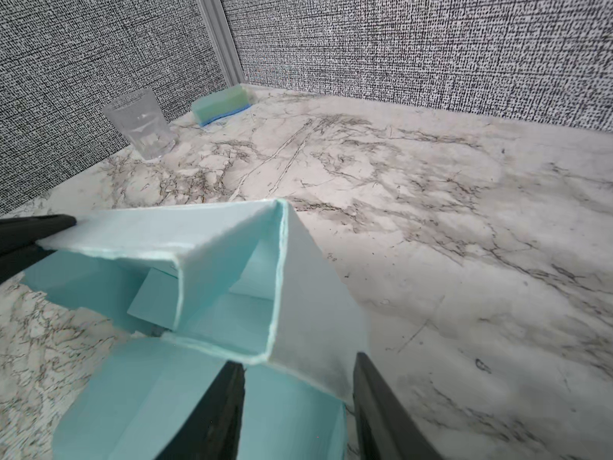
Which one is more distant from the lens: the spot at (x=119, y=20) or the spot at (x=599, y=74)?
The spot at (x=119, y=20).
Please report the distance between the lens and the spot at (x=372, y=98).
Around 46.2 centimetres.
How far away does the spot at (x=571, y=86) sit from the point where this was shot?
Around 29.1 centimetres.
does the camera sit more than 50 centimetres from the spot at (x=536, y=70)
No.
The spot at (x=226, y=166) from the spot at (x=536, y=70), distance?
Around 40.9 centimetres.
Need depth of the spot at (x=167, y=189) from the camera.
Around 37.2 centimetres.
